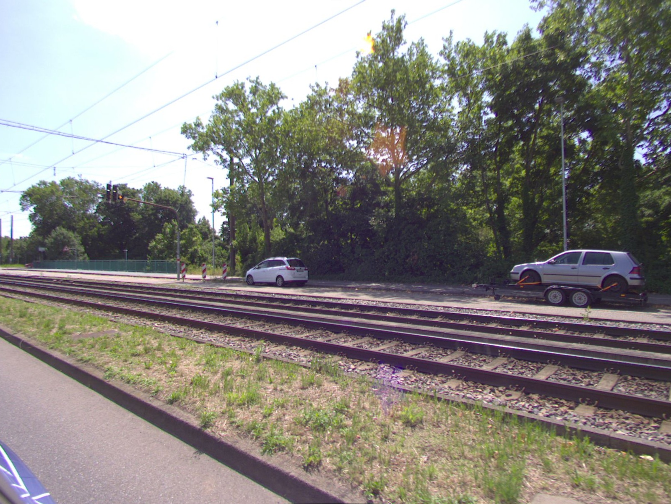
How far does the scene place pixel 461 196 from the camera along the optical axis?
21948 mm

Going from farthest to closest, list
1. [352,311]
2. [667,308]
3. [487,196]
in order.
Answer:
[487,196]
[667,308]
[352,311]

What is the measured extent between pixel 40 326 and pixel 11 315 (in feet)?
9.07

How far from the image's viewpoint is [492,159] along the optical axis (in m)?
24.7

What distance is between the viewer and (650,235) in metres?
20.4

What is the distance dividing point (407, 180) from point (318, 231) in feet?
29.1

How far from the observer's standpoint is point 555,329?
8420 mm

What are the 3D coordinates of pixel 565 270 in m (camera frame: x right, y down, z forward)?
(7.73, 0.61, 14.00)

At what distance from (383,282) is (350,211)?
17.3ft

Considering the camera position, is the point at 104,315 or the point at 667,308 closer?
the point at 104,315

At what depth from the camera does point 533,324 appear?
873cm

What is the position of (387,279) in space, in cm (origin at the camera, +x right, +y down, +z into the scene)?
(315, 164, 2545)

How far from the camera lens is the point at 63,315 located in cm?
947

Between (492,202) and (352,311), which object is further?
(492,202)

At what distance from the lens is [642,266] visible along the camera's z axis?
12920 millimetres

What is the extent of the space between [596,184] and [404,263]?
11941 mm

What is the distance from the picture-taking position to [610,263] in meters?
13.3

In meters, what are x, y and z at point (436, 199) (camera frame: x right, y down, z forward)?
(6.33, -3.19, 26.00)

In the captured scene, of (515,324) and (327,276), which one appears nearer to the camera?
(515,324)

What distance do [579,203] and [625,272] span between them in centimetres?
1315

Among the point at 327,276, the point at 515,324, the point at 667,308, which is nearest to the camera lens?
the point at 515,324

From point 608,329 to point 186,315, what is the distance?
380 inches

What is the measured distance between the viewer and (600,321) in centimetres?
881
